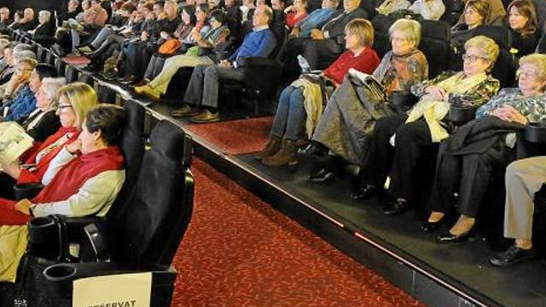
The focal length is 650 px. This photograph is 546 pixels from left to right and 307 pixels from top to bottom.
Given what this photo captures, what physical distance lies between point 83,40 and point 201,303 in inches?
312

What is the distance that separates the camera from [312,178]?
3693 mm

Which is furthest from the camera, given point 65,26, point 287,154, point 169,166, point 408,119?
point 65,26

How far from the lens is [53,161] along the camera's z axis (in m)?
2.70

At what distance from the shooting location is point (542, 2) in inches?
178

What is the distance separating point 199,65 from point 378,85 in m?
2.35

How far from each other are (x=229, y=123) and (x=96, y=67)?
3.60 m

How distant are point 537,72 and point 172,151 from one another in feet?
5.51

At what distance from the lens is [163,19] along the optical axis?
7.64 meters

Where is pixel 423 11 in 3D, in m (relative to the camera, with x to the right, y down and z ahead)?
(1.46, -1.38, 6.29)

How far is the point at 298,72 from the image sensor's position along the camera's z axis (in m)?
5.26

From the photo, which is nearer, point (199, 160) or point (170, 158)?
point (170, 158)

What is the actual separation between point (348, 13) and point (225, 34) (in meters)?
1.22

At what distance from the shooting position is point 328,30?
5488 mm

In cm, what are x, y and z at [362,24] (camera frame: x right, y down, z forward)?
(54, -78, 393)

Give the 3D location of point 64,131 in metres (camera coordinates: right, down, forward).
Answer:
(-0.96, -0.10, 2.98)

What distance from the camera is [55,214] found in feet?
7.13

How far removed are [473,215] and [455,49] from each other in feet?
4.47

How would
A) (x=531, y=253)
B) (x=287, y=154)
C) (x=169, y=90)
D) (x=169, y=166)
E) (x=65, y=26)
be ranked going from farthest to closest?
1. (x=65, y=26)
2. (x=169, y=90)
3. (x=287, y=154)
4. (x=531, y=253)
5. (x=169, y=166)

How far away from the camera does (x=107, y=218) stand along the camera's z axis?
2245mm

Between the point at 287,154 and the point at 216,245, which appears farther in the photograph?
the point at 287,154

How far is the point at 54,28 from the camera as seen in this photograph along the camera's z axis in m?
10.3

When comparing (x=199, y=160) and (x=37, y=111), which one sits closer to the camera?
(x=37, y=111)
